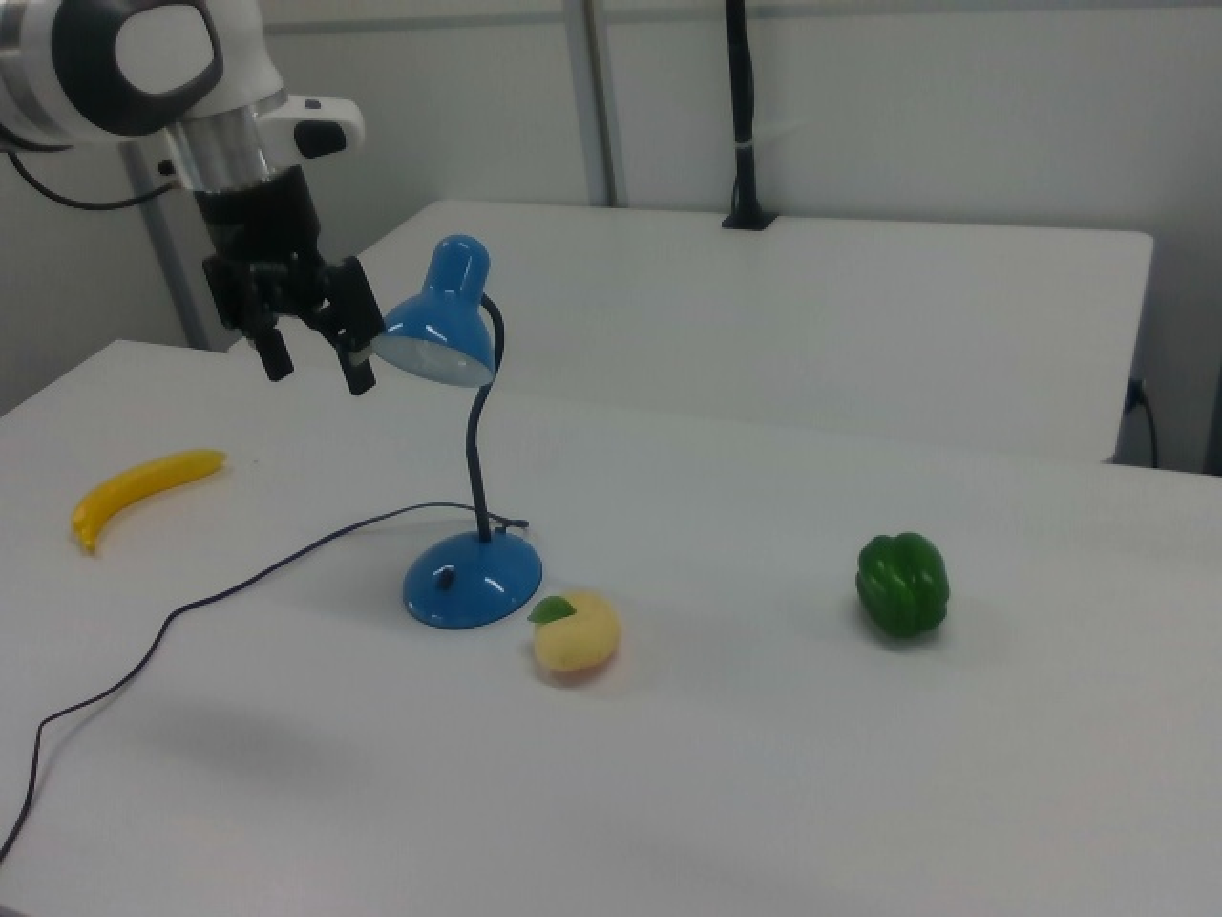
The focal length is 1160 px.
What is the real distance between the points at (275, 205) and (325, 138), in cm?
5.7
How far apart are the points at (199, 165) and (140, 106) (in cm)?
9.3
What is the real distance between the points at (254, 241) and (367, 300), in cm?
8.5
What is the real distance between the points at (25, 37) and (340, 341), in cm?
27.4
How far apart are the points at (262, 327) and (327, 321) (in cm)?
8.9
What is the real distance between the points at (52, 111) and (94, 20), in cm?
5.9
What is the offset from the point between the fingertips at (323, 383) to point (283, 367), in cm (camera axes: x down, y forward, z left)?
-1.3, 2.0, 3.7
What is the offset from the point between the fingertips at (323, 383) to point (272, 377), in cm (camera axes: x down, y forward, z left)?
-0.5, 1.3, 4.4
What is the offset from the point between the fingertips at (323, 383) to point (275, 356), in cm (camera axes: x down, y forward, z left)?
-2.2, 1.2, 4.0
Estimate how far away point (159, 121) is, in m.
0.690
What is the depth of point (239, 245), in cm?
79.5
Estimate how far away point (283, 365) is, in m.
0.913
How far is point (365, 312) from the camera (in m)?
0.830
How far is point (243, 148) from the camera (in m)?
0.758
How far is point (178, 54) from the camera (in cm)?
68.0
